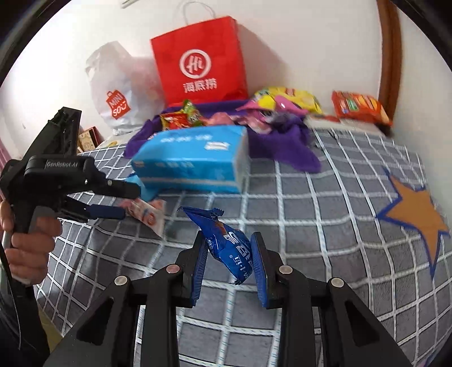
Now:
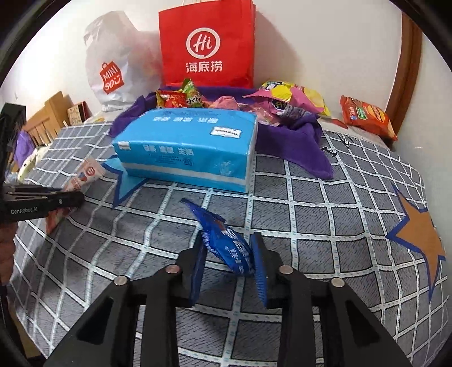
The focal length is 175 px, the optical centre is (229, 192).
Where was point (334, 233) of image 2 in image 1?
[319, 218]
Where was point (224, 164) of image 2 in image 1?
[218, 171]
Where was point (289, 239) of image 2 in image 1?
[277, 226]
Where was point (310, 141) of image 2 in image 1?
[295, 142]
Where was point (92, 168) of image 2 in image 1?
hidden
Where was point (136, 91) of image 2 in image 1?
[142, 115]
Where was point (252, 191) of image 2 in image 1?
[246, 190]
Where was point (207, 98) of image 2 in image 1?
[204, 115]
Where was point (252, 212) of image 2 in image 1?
[247, 207]
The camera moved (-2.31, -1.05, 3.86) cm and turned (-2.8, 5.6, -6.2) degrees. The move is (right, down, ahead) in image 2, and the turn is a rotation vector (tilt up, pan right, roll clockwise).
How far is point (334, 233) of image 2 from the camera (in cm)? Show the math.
Same point in image 1: (319, 218)
Lens distortion: too large to triangulate
Depth by eye ≈ 14.5 cm
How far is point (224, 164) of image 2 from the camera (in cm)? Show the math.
Same point in image 1: (218, 171)
Lens distortion: small
Corrected for the turn = (218, 171) rotated by (2.8, -5.6, 6.2) degrees = (203, 160)
Disparity in x = 203 - 224 = -21 px
Pixels from centre = 203 - 229 = -26 px
Depth = (focal length × move right - pixels from centre × move ahead) / disparity = (175 × (-2.31) - (-26) × 3.86) / (-21) = (-404.25 - (-100.36)) / (-21) = -303.89 / (-21) = 14.5 cm
